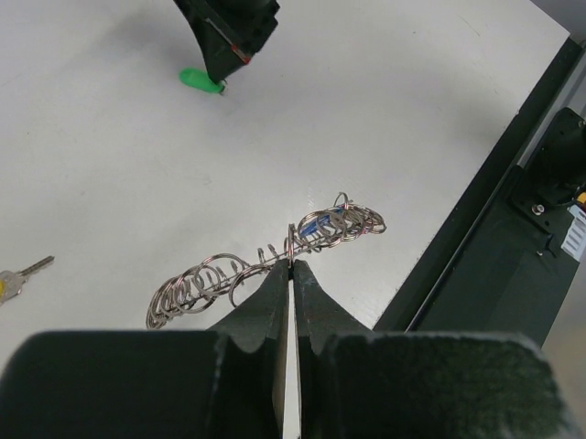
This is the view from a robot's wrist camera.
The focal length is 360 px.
Tell me the distance between the camera and the loose key located at (23, 274).
[1] 48.5 centimeters
[2] 31.3 centimeters
2

Distance from camera: which is greater, pixel (472, 47) or pixel (435, 246)?
[1] pixel (435, 246)
[2] pixel (472, 47)
2

From where the camera stands, is pixel (135, 311) or pixel (331, 72) closer?
[1] pixel (331, 72)
[2] pixel (135, 311)
2

What's the distance between the loose key located at (23, 274) and pixel (358, 37)?
[1] 46.6 centimeters
[2] 24.8 centimeters
1

What is the distance between the camera and pixel (358, 37)?
[1] 23.3 centimeters
[2] 47.4 centimeters
2

camera to pixel (462, 37) distance pls
[1] 24.8 centimeters
[2] 108.0 centimeters
[3] 11.9 centimeters
[4] 51.8 centimeters
4

